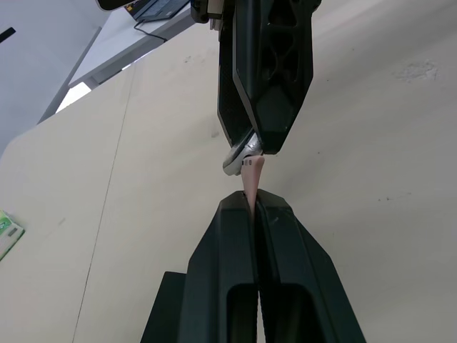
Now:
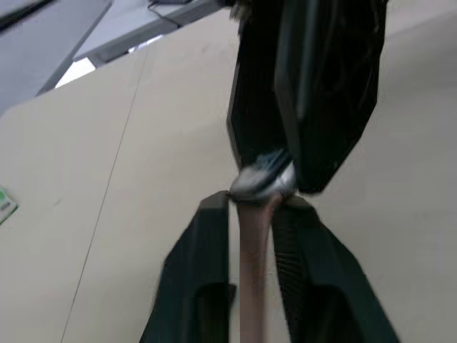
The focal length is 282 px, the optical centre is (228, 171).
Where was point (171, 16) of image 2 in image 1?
[156, 32]
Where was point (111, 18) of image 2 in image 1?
[101, 42]
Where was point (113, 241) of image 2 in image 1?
[112, 253]
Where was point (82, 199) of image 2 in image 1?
[82, 216]
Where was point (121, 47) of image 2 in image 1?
[114, 67]
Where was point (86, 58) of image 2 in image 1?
[81, 83]
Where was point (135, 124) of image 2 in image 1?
[127, 139]
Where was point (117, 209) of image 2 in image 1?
[114, 222]
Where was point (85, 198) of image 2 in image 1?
[84, 215]
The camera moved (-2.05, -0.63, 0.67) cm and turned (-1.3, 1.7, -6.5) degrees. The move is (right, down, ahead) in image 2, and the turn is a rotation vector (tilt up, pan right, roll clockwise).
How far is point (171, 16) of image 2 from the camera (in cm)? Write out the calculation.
Match in image 1: (156, 32)
Lens distortion: small
Corrected for the turn = (156, 32) rotated by (1.3, -1.7, 6.5) degrees = (163, 15)
Disparity in x = 163 - 171 = -8 px, too small to triangulate
Estimated depth ~ 76.4 cm
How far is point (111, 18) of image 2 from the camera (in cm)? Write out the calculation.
Match in image 1: (101, 42)
Lens distortion: small
Corrected for the turn = (101, 42) rotated by (1.3, -1.7, 6.5) degrees = (106, 18)
Disparity in x = 106 - 111 = -5 px, too small to triangulate
Estimated depth ~ 101.5 cm
